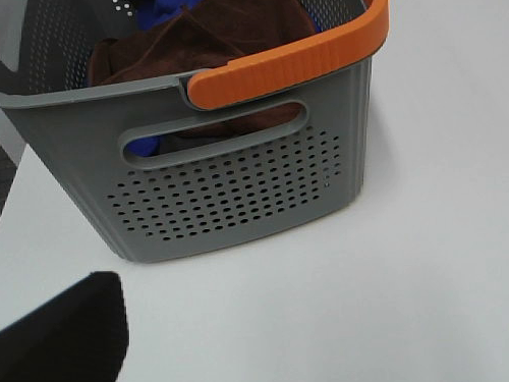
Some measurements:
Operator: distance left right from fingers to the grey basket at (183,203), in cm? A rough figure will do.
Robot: 10cm to the left
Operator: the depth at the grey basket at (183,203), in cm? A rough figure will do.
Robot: 37cm
